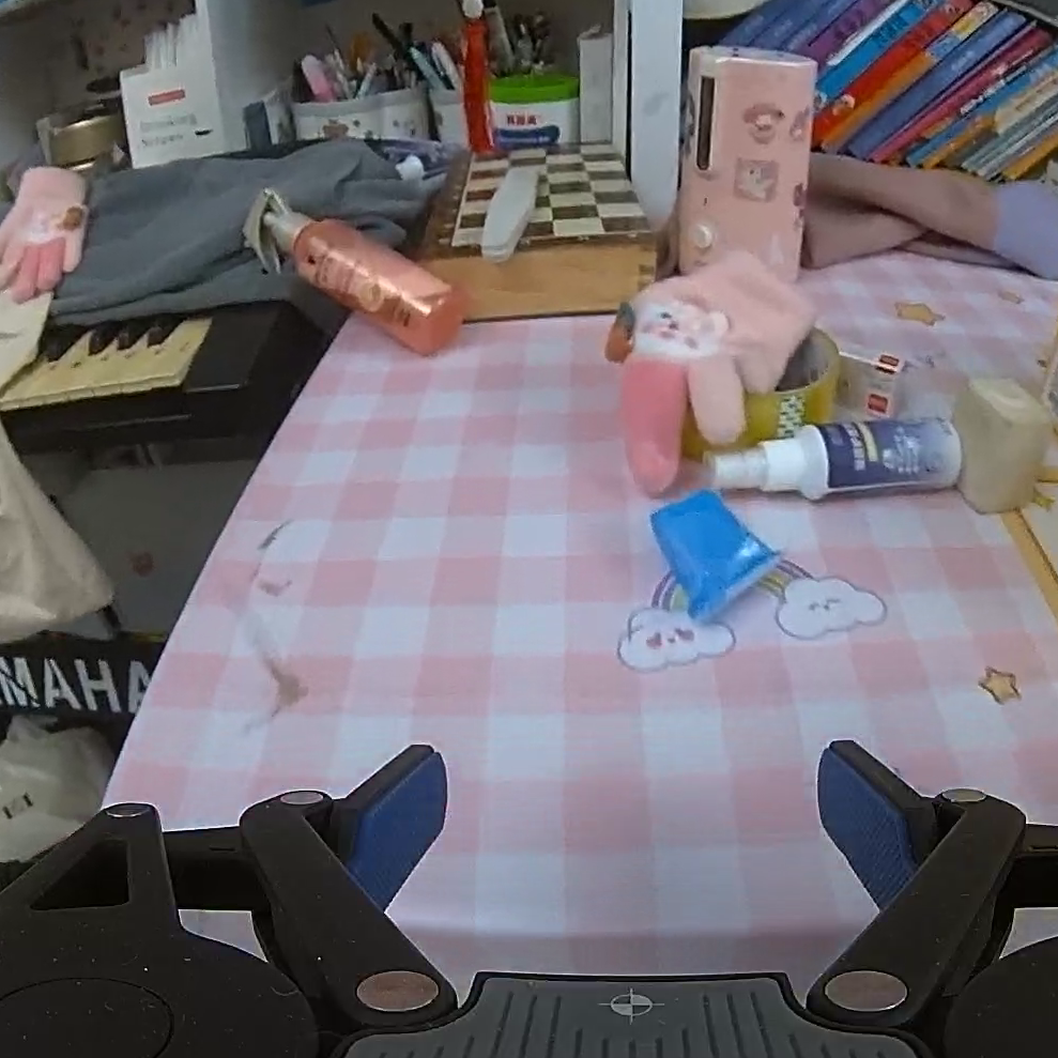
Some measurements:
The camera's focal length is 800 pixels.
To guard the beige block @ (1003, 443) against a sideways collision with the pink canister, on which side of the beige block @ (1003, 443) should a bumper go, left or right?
left
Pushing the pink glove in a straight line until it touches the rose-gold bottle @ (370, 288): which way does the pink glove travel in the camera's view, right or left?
left
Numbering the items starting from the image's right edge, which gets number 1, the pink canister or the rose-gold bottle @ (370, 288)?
the pink canister
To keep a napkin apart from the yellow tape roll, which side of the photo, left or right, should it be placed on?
left
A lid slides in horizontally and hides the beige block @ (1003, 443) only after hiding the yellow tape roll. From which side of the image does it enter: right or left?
left
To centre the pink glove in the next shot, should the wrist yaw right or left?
right
